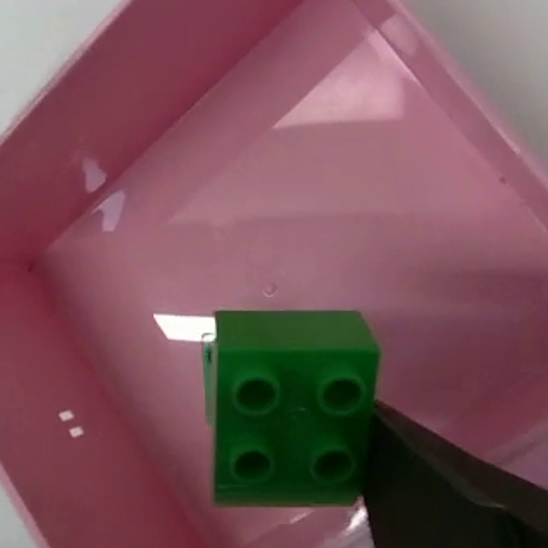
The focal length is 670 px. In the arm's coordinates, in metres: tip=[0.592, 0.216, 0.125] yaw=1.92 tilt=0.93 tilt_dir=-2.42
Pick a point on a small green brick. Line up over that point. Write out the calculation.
Small green brick: at (289, 374)
Spot straight below the gripper: (297, 376)
Error right in the image ≈ 0.031 m
Error up in the image ≈ 0.011 m
Image right, in the arm's axes = (cos(yaw), sin(yaw)) = (cos(1.92), sin(1.92)) = (-0.342, 0.940)
Image up, in the arm's axes = (-sin(yaw), cos(yaw)) = (-0.940, -0.342)
Move = error right · image right + error up · image up = 0.031 · (-0.342, 0.940) + 0.011 · (-0.940, -0.342) = (-0.021, 0.025) m
Target = tip + move = (0.592, 0.216) + (-0.021, 0.025) = (0.571, 0.241) m
Length of the move = √((-0.021)² + 0.025²) = 0.033 m
Lined up to begin with (within 0.02 m)? 0.033 ≥ 0.02, so no
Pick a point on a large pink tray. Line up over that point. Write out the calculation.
Large pink tray: at (263, 140)
Spot straight below the gripper: (297, 376)
Error right in the image ≈ -0.011 m
Error up in the image ≈ 0.083 m
Image right, in the arm's axes = (cos(yaw), sin(yaw)) = (cos(1.92), sin(1.92)) = (-0.342, 0.940)
Image up, in the arm's axes = (-sin(yaw), cos(yaw)) = (-0.940, -0.342)
Move = error right · image right + error up · image up = -0.011 · (-0.342, 0.940) + 0.083 · (-0.940, -0.342) = (-0.074, -0.039) m
Target = tip + move = (0.592, 0.216) + (-0.074, -0.039) = (0.518, 0.177) m
Length of the move = √((-0.074)² + (-0.039)²) = 0.084 m
Lined up to begin with (within 0.02 m)? 0.084 ≥ 0.02, so no
